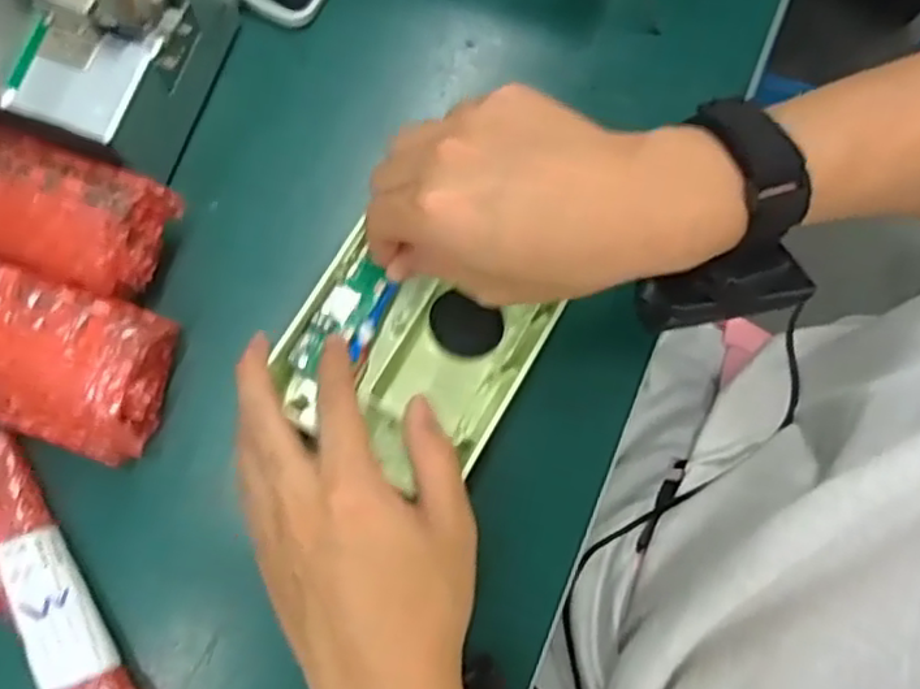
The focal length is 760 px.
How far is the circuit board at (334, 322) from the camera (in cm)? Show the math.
Opposite edges: (381, 268), (305, 378)
Physical size ≈ 6.5 cm
Apparent size = √((381 - 305)² + (378 - 268)²) = 134 px
Depth = focal length · physical size / apparent size = 760 · 6.5 / 134 = 36.9 cm
